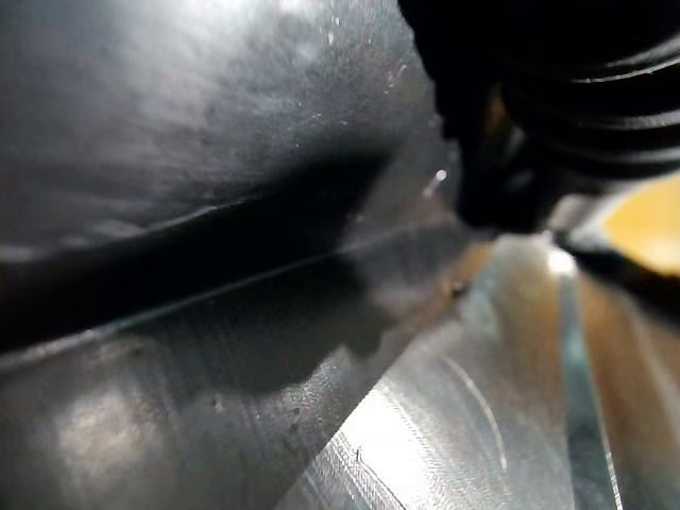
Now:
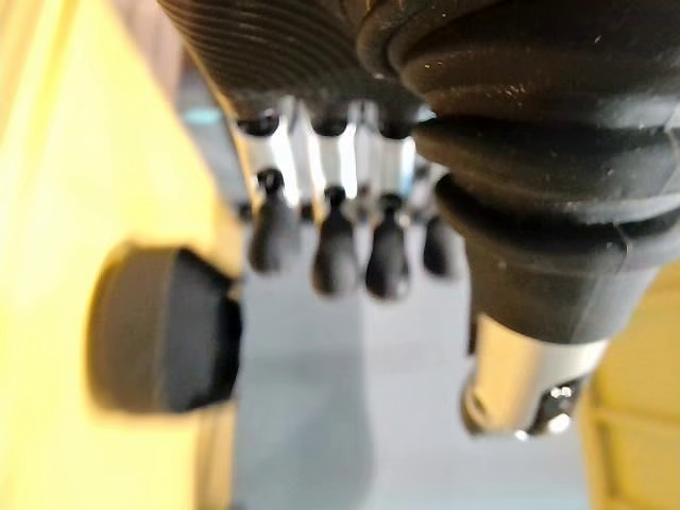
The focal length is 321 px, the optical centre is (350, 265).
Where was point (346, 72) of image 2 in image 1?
moved
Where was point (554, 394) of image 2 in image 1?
moved
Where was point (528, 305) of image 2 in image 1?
on the gripper
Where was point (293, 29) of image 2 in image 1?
moved
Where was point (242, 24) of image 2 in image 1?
moved
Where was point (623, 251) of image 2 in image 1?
moved
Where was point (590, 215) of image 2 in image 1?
moved
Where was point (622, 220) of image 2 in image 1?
moved
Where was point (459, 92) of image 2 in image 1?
on the gripper
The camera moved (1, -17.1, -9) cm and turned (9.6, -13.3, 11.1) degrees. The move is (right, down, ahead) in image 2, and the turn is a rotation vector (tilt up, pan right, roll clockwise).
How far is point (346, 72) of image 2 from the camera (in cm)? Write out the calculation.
Match in image 1: it moved, so can't triangulate
Estimated depth ≈ 7.5 cm
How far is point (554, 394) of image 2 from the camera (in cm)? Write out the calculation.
Match in image 1: it moved, so can't triangulate
Estimated depth ≈ 6.6 cm
